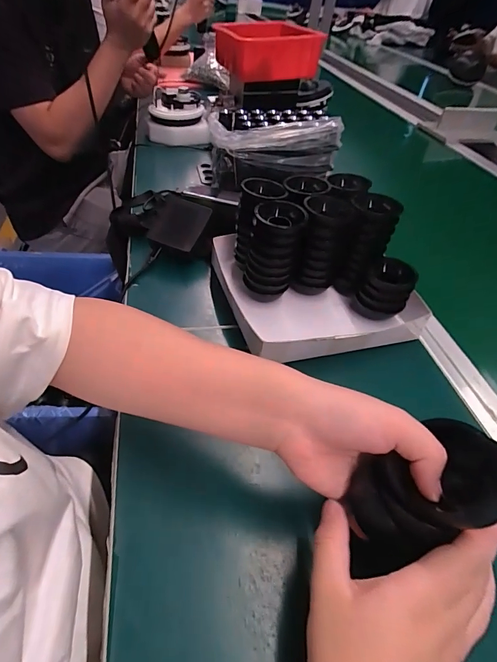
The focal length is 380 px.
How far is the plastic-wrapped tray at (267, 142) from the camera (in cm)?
63.0
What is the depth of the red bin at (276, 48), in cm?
78.9
